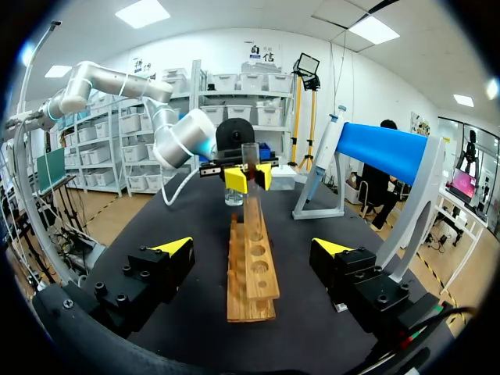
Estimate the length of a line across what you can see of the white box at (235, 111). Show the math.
True size ≈ 25.9 cm
Edges: (227, 110), (250, 113)
Size in pixels = √((250 − 227)² + (113 − 110)²) = 23 px
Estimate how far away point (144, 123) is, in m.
1.703
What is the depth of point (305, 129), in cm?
233.7
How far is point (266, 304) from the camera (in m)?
0.189
